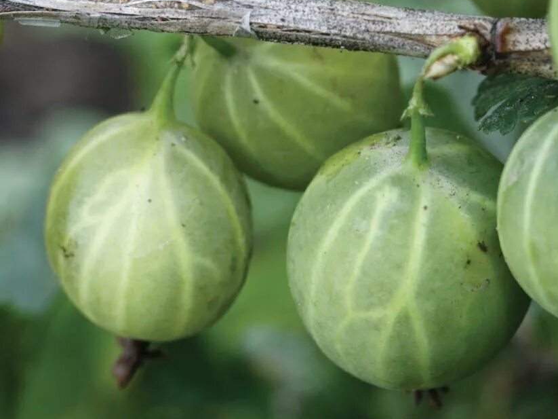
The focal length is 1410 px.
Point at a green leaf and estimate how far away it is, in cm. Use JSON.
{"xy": [514, 100], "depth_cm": 11.6}
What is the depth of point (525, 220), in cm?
10.4
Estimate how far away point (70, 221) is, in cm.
11.9
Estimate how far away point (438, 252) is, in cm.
10.8
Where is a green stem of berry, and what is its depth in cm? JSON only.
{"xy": [168, 86], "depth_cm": 12.4}
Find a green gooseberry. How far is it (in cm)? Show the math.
Location: (150, 228)
Opposite edges: (130, 115), (167, 340)
Size in pixels = √((167 − 130)² + (340 − 115)²) = 228 px
Actual size ≈ 1.9 cm
Depth = focal length × actual size / size in pixels = 1410 × 1.9 / 228 = 11.8 cm
